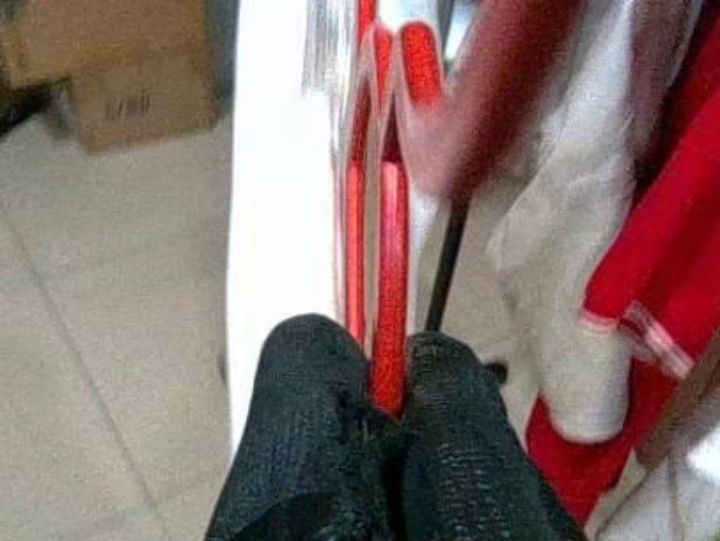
the surface at (594, 20) z-depth:
47.9 centimeters.
camera range gap the surface at (566, 339) over the surface at (298, 348):
48.7 centimeters.
viewer distance to the surface at (261, 490):
6.4 centimeters.
depth to the surface at (313, 447):
6.6 centimeters.
the surface at (598, 125) camera distance:
49.0 centimeters.
measured distance the surface at (719, 22) to the surface at (594, 20):
8.0 centimeters.
the surface at (719, 22) camera depth:
48.4 centimeters.
